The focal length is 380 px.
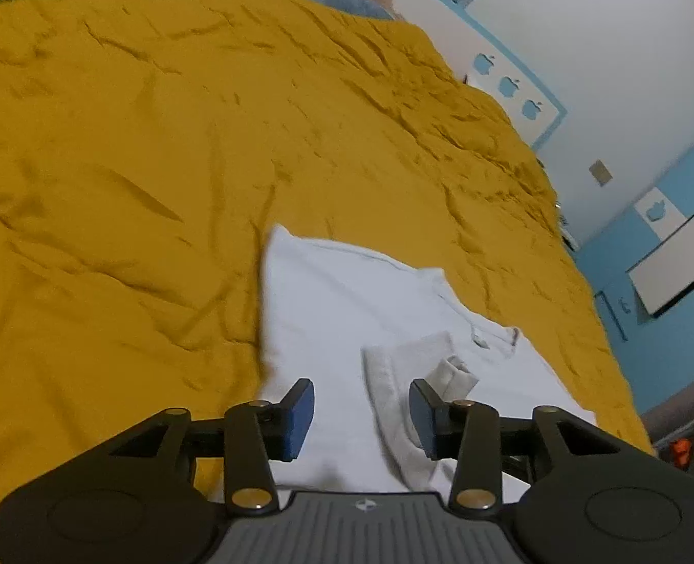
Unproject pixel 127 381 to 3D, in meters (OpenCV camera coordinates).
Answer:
(-0.119, 0.052, 0.175)

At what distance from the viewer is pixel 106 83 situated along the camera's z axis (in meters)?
0.303

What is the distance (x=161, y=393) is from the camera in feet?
0.607

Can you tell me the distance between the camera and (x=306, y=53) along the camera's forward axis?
84.7cm

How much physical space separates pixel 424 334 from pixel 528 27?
1.856 meters

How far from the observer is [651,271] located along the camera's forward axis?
1.546m

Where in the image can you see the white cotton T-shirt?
[353,313]

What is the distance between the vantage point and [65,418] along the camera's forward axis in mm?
138

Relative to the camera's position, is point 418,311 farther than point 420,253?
No

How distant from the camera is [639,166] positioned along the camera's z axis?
5.582 ft

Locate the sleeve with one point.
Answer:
(404, 385)

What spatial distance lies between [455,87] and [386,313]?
1.239 m

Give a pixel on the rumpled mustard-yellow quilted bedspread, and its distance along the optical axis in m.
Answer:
[123,160], 0.265 m

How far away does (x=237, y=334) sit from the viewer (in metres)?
0.247

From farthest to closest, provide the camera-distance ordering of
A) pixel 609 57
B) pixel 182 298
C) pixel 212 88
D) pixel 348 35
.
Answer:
pixel 609 57, pixel 348 35, pixel 212 88, pixel 182 298

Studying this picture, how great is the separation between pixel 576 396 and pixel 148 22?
0.911 metres

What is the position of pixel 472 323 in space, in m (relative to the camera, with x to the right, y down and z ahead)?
(0.150, 0.049, 0.436)

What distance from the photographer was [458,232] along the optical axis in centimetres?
61.8

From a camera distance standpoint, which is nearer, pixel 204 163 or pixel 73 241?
pixel 73 241

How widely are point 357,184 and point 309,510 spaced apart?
18.73 inches
